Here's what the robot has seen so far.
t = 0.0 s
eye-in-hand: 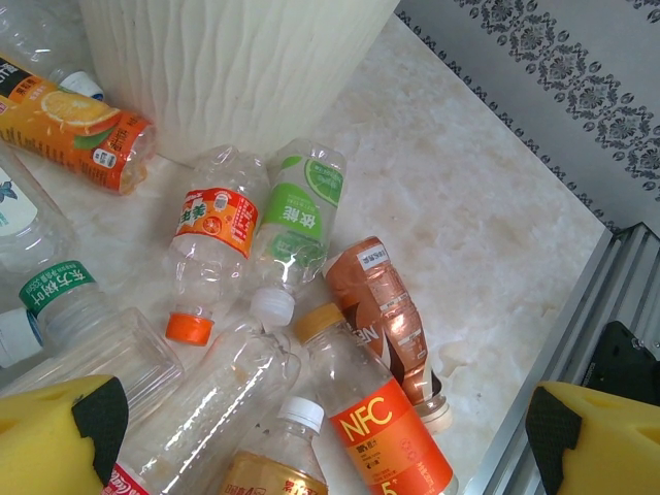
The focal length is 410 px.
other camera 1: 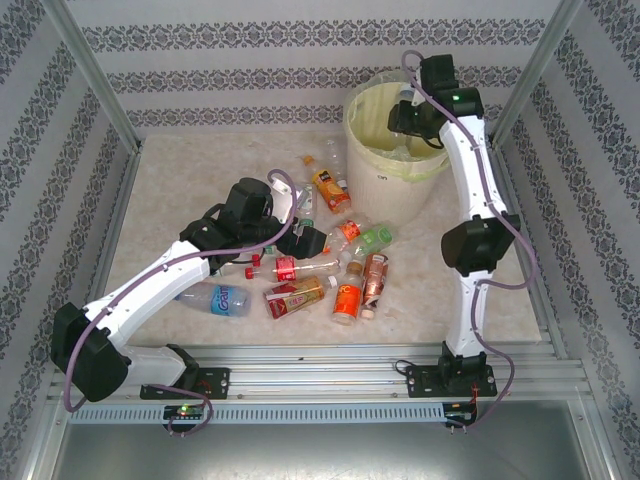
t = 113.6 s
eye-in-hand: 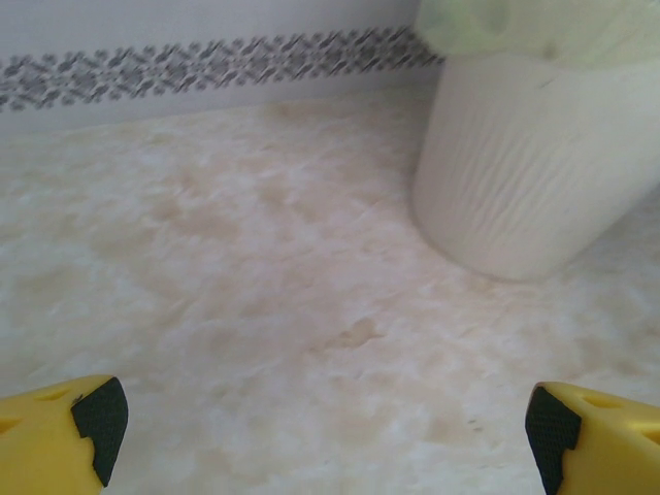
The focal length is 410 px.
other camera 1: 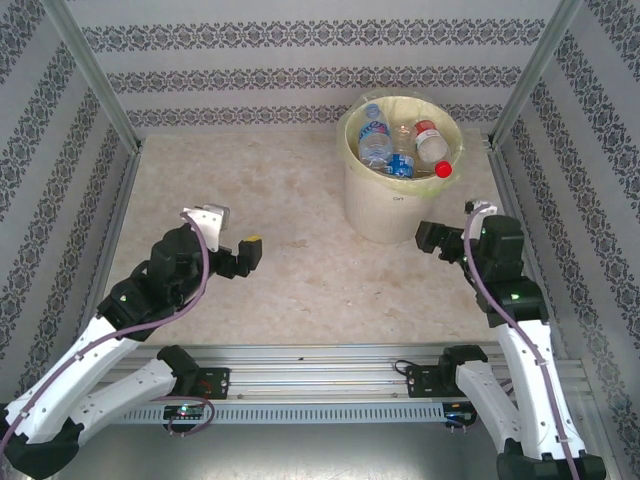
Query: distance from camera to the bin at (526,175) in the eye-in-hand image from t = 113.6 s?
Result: around 14 inches
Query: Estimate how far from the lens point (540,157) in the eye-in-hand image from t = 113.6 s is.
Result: around 13 inches
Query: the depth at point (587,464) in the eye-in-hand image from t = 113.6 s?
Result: around 3 inches
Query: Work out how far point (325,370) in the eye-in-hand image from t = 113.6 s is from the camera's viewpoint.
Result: around 15 inches
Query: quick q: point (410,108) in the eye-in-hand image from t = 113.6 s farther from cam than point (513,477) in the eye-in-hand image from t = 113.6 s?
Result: yes
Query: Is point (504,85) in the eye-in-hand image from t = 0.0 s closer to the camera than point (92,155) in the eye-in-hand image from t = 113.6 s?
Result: no
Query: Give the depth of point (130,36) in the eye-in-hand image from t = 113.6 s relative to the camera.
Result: around 20 inches
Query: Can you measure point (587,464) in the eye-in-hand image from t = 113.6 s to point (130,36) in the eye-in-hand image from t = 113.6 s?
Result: around 24 inches
